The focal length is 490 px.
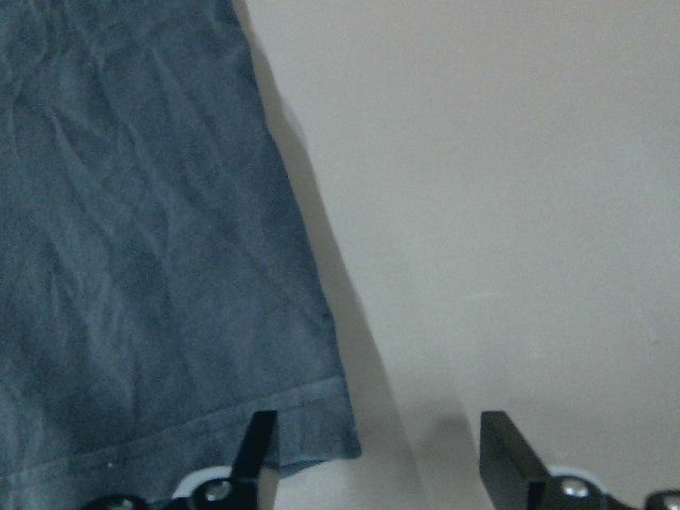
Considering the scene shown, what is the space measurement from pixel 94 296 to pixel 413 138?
13.1 centimetres

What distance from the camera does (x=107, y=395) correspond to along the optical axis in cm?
17.4

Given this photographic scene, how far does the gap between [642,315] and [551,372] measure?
0.03 metres

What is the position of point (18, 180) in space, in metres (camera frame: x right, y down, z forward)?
(-0.130, -0.029, 0.197)

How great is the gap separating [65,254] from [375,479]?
14.0 centimetres

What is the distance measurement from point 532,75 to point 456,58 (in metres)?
0.03

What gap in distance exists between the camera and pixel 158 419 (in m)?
0.17

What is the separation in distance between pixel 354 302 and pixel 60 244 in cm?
11.6

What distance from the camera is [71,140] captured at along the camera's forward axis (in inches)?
7.70

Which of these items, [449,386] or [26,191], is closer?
[449,386]

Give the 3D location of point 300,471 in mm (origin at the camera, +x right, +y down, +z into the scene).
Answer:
(-14, 72, 162)

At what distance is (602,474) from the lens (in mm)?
147

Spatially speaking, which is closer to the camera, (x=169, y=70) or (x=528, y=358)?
(x=528, y=358)

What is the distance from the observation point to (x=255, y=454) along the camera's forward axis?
115mm

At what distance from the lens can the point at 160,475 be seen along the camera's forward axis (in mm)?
166

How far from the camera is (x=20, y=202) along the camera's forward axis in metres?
0.20

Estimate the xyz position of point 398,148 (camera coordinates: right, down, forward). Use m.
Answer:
(0.021, -0.038, 0.176)

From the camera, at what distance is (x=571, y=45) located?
6.76 inches

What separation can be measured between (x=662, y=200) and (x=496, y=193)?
2.03 inches

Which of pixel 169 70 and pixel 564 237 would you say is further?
pixel 169 70

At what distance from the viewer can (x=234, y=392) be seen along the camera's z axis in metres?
0.17
